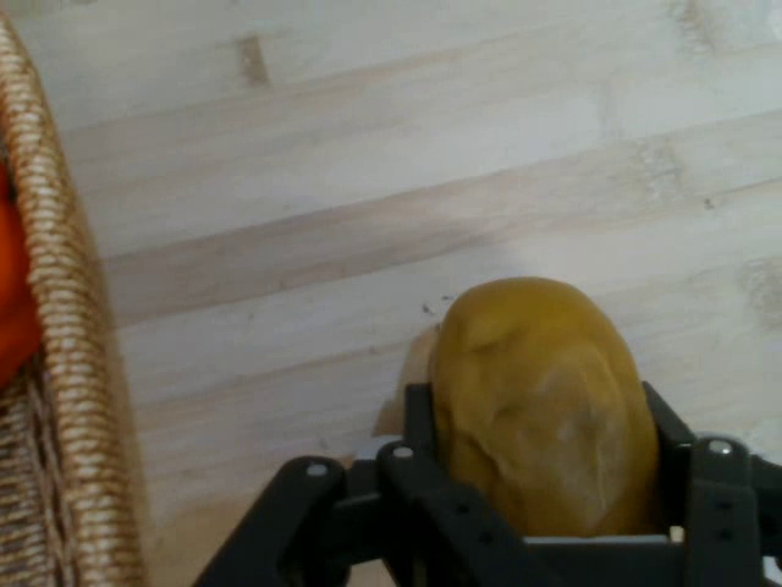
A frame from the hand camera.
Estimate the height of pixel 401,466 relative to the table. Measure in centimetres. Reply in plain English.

Relative to the table, the height of pixel 401,466 is 8.4 centimeters.

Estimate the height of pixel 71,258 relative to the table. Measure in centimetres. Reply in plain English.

Measured up from the table, pixel 71,258 is at 7.1 centimeters.

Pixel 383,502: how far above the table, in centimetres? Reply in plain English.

Pixel 383,502 is 8.0 centimeters above the table.

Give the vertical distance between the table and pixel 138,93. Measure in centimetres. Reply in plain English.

Measured up from the table, pixel 138,93 is at 0.0 centimeters.

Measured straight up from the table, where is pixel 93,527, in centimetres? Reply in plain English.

Measured up from the table, pixel 93,527 is at 7.4 centimeters.

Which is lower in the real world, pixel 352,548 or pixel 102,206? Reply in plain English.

Of pixel 352,548 and pixel 102,206, pixel 102,206 is lower.

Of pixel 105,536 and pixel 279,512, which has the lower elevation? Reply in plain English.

Of pixel 105,536 and pixel 279,512, pixel 105,536 is lower.

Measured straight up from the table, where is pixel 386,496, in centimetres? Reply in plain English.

Measured up from the table, pixel 386,496 is at 8.1 centimeters.

